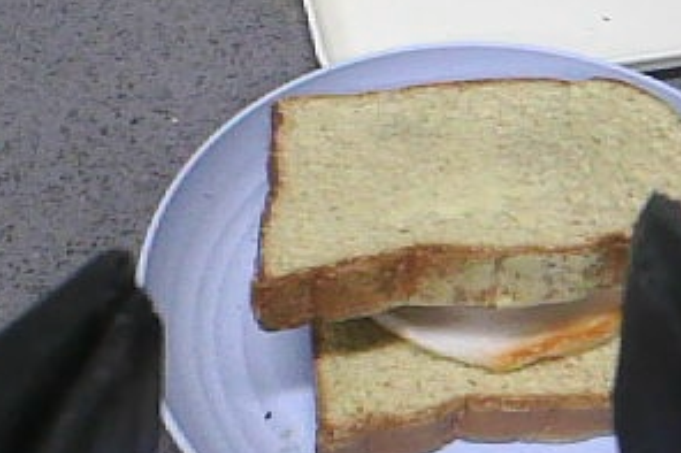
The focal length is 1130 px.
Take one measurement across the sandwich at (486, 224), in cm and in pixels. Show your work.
Actual size: about 12.3 cm
Edges: (465, 82), (519, 439)
Size in the image = sqrt((519 - 465)^2 + (439 - 82)^2) = 361 px
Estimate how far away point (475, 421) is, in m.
0.335
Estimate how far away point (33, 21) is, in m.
0.509
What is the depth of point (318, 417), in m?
0.328
